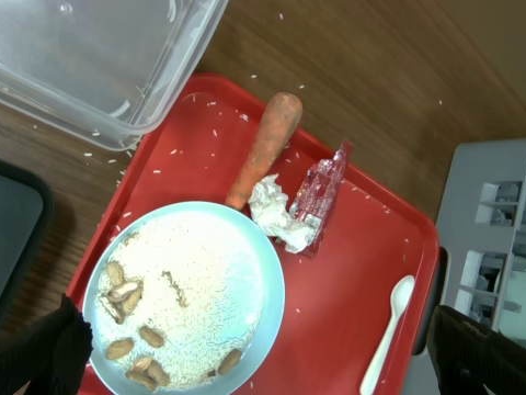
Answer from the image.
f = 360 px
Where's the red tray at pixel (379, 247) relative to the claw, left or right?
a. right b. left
a. right
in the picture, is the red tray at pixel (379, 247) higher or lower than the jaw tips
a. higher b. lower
a. higher
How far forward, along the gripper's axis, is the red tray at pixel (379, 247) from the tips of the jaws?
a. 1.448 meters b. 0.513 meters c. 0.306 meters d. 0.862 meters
c. 0.306 meters
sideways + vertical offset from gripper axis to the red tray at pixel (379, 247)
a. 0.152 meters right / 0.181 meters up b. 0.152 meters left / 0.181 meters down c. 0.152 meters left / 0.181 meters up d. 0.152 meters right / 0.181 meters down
d. 0.152 meters right / 0.181 meters down
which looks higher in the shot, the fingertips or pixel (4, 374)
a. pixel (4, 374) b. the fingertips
b. the fingertips
